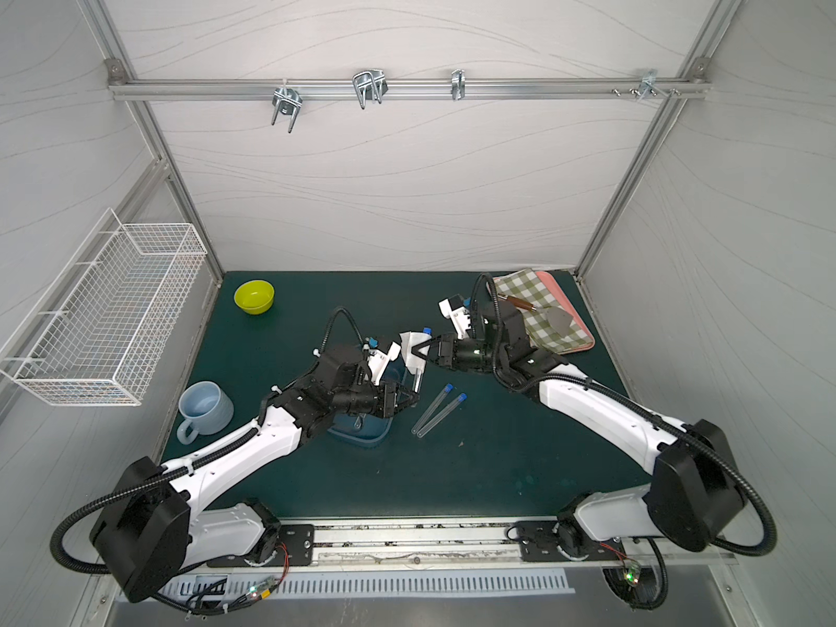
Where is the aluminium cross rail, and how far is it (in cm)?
(117, 89), 78.5 cm
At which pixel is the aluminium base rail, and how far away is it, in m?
(371, 544), 0.765 m
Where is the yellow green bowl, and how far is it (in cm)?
(255, 297), 114.0 cm
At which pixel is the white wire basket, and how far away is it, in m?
(103, 329), 0.700 m
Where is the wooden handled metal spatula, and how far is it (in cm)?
(561, 318), 110.4 cm
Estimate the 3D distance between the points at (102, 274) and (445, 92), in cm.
77.3
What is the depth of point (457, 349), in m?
0.712
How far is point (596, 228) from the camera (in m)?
1.145
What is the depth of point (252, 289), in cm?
112.8
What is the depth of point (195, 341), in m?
1.126
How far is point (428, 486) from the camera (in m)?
0.821
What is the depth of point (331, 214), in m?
1.106
